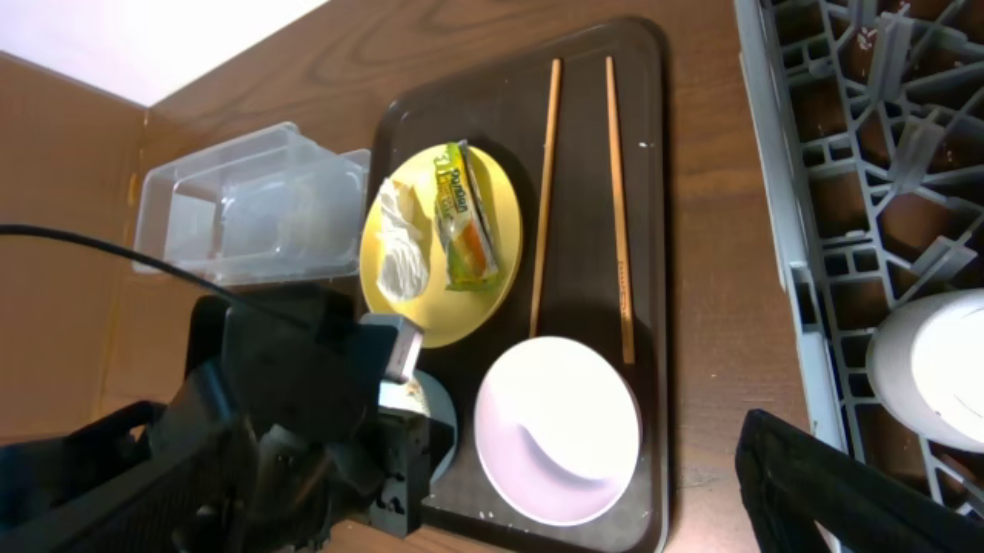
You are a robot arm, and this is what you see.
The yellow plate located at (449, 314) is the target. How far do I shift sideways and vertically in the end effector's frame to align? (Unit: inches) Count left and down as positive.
(+1.4, +5.6)
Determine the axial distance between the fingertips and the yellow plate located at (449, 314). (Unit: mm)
314
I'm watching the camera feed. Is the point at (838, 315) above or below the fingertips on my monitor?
above
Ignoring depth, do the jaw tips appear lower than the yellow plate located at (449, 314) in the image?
yes
